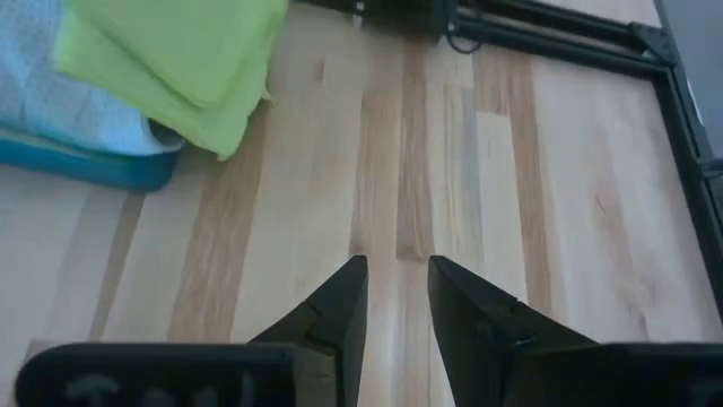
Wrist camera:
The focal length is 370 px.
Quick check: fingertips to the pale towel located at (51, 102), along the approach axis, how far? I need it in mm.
166 mm
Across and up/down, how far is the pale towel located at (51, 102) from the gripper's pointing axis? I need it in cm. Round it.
left 23 cm and up 3 cm
